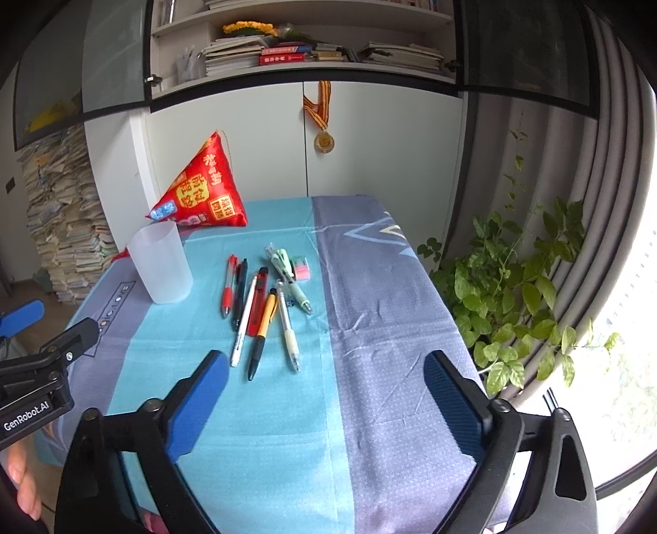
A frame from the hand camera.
Which object lies further away from the lens, point <288, 100> or the leafy green plant at <522, 287>?
A. the leafy green plant at <522, 287>
B. point <288, 100>
B

Find the depth of point <134, 298>.
A. 309 mm
B. 166 mm
C. 1067 mm
D. 574 mm
A

Please determine how far apart the leafy green plant at <522, 287> and point <288, 100> are.
A. 795 mm
B. 203 mm
C. 402 mm
A

